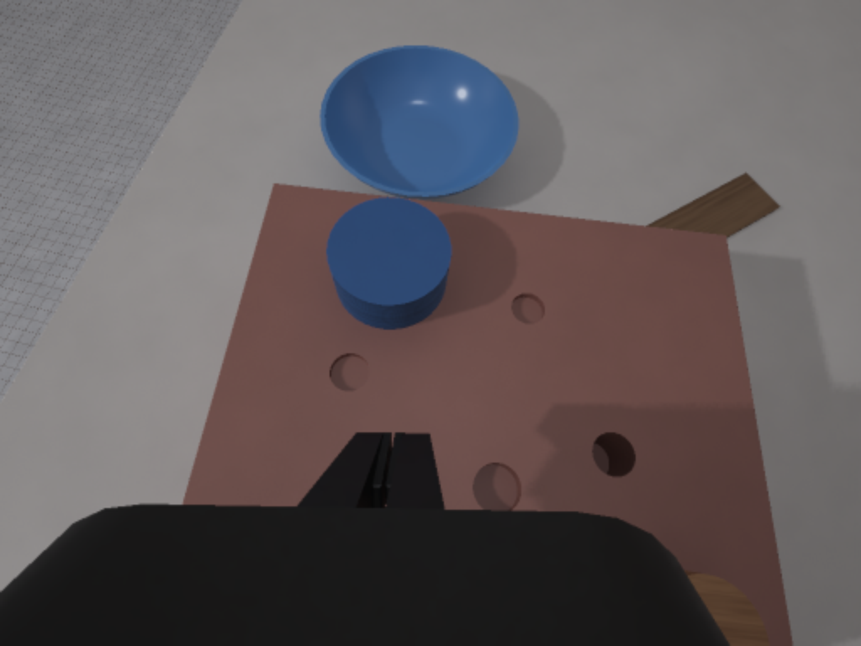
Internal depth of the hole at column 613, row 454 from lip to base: 24 mm
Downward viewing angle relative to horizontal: 67°
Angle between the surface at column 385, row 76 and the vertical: 37°
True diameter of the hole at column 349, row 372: 15 mm
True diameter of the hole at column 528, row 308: 14 mm
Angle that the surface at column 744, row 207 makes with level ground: 0°
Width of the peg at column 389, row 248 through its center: 46 mm
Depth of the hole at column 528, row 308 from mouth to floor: 4 mm
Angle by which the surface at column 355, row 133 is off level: 41°
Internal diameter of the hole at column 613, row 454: 16 mm
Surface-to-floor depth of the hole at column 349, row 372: 3 mm
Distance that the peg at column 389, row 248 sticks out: 23 mm
